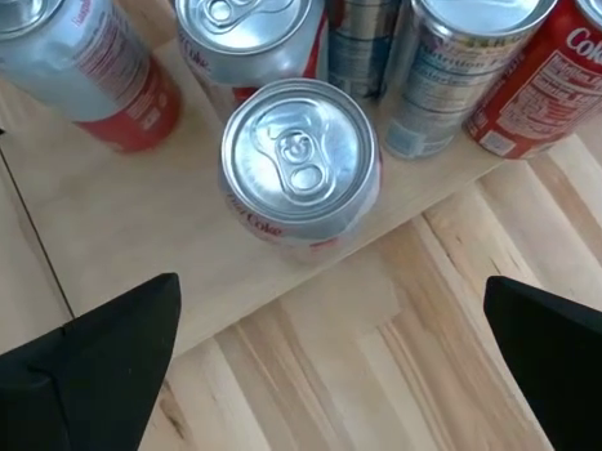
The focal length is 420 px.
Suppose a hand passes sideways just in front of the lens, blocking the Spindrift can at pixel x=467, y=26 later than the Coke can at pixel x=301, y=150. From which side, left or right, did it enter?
left
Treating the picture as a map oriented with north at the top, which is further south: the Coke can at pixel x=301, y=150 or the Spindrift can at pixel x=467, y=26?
the Coke can
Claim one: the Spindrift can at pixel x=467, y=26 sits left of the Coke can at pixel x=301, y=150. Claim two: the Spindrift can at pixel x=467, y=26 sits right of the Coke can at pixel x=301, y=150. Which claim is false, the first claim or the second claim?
the first claim
